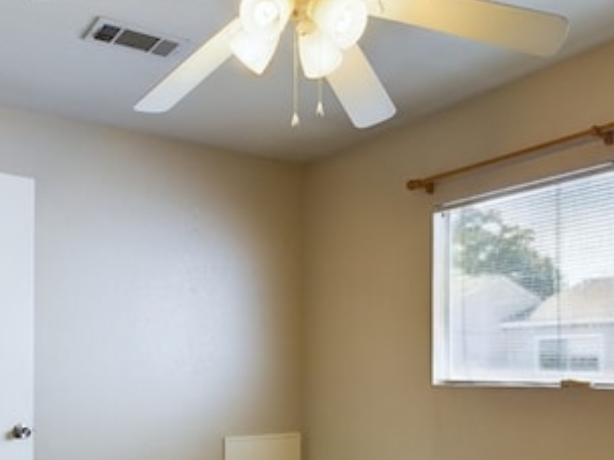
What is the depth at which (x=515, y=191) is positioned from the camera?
3.14 meters

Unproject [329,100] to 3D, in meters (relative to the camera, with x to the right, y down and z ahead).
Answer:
(0.10, -0.60, 3.38)

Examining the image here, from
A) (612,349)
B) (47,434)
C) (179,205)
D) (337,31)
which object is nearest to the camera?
(337,31)

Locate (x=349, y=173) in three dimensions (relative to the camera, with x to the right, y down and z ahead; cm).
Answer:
(24, -31, 408)

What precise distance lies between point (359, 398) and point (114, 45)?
2.23m

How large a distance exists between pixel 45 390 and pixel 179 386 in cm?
74

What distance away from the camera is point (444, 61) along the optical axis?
2962mm

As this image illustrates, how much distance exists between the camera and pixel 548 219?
3026 millimetres

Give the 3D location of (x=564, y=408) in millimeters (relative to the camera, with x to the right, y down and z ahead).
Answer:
(1040, 733, 2804)

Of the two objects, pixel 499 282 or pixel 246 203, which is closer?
pixel 499 282

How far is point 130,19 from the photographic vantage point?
255cm

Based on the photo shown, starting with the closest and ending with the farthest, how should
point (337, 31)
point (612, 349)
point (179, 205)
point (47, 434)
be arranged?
point (337, 31)
point (612, 349)
point (47, 434)
point (179, 205)

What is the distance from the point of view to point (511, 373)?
3093 mm

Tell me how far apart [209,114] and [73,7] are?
45.3 inches

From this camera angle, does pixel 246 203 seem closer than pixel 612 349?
No

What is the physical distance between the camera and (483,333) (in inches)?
128

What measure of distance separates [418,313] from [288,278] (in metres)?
1.02

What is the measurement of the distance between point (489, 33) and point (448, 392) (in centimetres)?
204

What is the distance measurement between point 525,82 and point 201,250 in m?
1.88

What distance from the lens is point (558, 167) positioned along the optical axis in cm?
297

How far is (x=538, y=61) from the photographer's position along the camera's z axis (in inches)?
118

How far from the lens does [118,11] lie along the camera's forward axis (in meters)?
2.48
